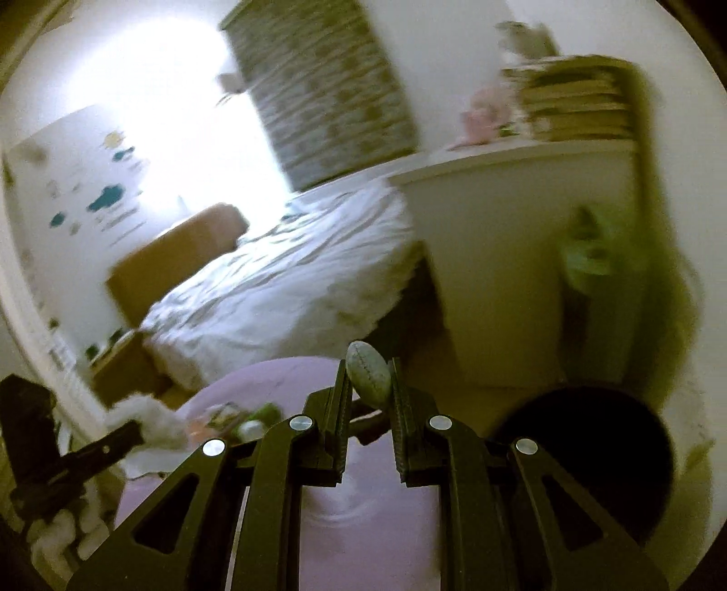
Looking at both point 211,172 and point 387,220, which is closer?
point 387,220

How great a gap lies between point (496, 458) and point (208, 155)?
339.3 centimetres

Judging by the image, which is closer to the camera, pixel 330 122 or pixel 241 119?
pixel 330 122

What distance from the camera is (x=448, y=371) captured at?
1.07 meters

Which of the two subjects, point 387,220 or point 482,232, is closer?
point 482,232

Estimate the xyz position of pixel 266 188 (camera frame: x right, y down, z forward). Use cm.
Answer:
(-98.1, -115.0, 252.5)

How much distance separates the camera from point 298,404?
1.329 feet

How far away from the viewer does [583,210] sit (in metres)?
0.44

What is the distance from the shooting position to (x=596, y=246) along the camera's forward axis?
0.36m

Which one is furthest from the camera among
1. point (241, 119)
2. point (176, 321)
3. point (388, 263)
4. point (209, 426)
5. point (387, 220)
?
point (241, 119)

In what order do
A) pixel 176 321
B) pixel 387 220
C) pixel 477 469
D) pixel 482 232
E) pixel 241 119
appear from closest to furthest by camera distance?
pixel 477 469, pixel 482 232, pixel 387 220, pixel 176 321, pixel 241 119

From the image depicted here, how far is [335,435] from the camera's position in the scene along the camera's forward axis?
82mm

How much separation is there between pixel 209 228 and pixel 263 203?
0.62 metres

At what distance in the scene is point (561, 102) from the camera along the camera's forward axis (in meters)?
0.36

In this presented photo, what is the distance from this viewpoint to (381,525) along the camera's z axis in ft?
0.68

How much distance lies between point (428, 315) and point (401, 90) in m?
1.47

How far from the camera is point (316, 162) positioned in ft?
6.82

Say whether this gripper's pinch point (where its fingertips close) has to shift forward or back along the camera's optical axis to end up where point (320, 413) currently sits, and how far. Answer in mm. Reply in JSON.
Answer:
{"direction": "back", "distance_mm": 36}

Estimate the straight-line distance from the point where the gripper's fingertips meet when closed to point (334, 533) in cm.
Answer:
21.7

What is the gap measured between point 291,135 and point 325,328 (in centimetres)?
198.8

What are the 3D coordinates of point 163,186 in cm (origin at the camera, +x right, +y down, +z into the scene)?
(-202.9, -118.0, 212.1)

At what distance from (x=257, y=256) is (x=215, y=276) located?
397 millimetres

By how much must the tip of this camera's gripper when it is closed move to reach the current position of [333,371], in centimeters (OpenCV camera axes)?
(-5.0, 7.2, 30.9)

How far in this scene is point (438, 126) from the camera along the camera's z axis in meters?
1.51

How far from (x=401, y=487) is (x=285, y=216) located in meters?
2.65

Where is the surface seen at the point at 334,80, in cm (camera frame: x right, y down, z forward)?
(-21.7, -163.3, 157.7)

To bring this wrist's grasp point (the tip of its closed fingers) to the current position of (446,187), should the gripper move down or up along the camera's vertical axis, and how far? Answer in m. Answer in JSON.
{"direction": "up", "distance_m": 0.307}
